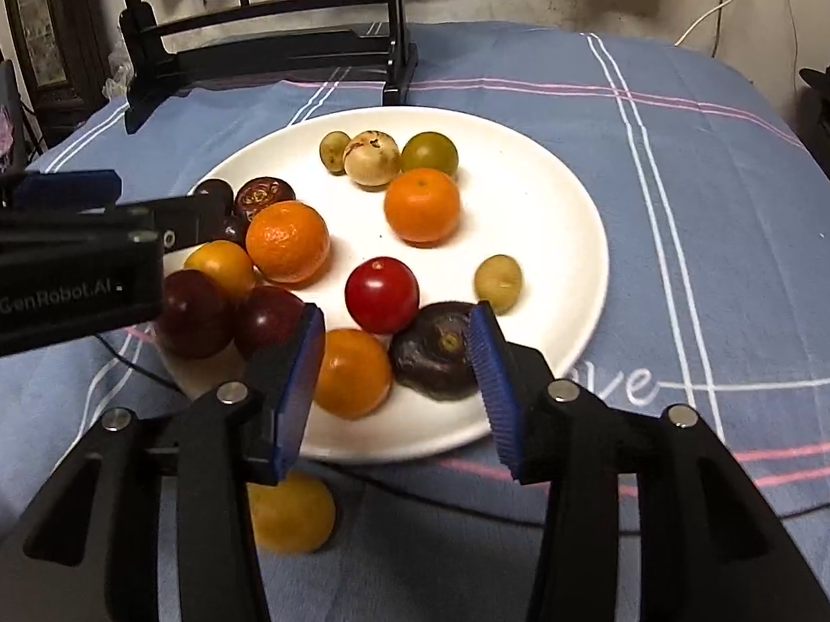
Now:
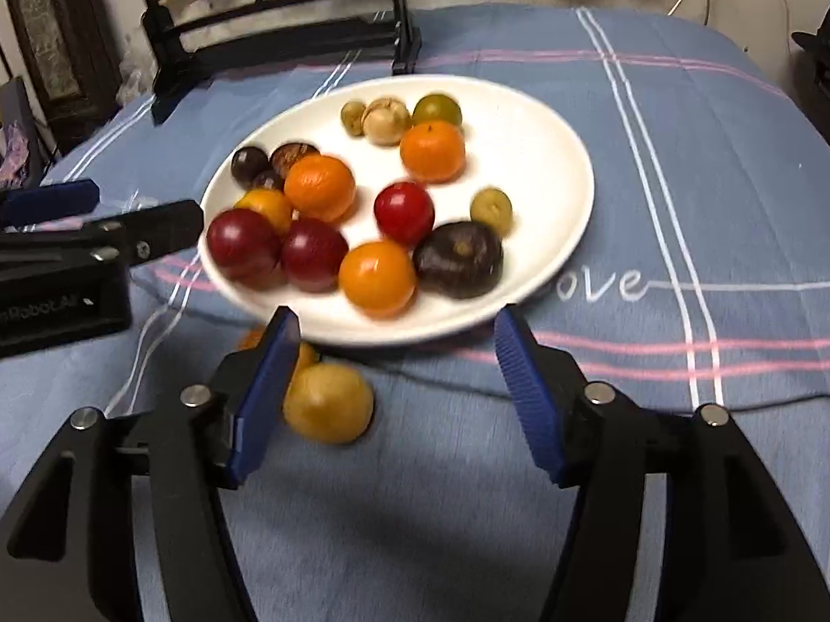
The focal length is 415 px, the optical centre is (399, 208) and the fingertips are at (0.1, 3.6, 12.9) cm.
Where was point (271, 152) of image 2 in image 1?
[238, 189]
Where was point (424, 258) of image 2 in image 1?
[403, 353]
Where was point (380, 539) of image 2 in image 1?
out of view
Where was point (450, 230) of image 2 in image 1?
[438, 315]
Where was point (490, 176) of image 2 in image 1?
[491, 239]
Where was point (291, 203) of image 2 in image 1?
[253, 261]
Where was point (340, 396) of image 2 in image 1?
[297, 514]
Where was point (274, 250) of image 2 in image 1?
[228, 323]
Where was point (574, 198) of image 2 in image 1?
[586, 271]
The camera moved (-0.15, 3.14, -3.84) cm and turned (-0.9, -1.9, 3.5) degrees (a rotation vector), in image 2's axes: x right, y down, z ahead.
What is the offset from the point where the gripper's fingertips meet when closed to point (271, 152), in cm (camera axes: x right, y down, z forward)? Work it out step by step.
Same point in image 1: (238, 189)
Lens distortion: small
Corrected for the turn = (238, 189) rotated by (0.9, 1.9, -3.5) degrees = (252, 192)
Parallax in y = 192 - 152 = 40 px
Pixels from centre = 192 - 208 = -16 px
Depth = (focal length · move down - pixels from centre · move ahead) / parallax = (415 · 3.14 - (-16) · (-3.84)) / 40 = (1303.1 - 61.44) / 40 = 1241.66 / 40 = 31.0 cm
Right of the camera ≈ -10.0 cm
Down from the camera ≈ -4.4 cm
From the fingertips = (right, down, depth) - fingertips = (-10.0, -4.4, 31.0) - (0.1, 3.6, 12.9) = (-10.1, -8.0, 18.1) cm
Is that point where the fingertips would close? no
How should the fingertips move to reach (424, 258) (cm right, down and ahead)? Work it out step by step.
Same point in image 1: (403, 353)
Lens distortion: small
Corrected for the turn = (403, 353) rotated by (0.9, 1.9, -3.5) degrees = (425, 345)
Parallax in y = 345 - 258 = 87 px
Pixels from centre = 345 - 208 = 137 px
Depth = (focal length · move down - pixels from centre · move ahead) / parallax = (415 · 3.14 - 137 · (-3.84)) / 87 = (1303.1 - (-526.08)) / 87 = 1829.18 / 87 = 21.0 cm
Right of the camera = (x - centre x) · depth / focal length = (424 - 399) · 21.0 / 415 = 1.3 cm
Down from the camera = (y - centre y) · depth / focal length = (258 - 208) · 21.0 / 415 = 2.5 cm
From the fingertips = (right, down, depth) - fingertips = (1.3, 2.5, 21.0) - (0.1, 3.6, 12.9) = (1.2, -1.1, 8.1) cm
Is that point where the fingertips would close? no
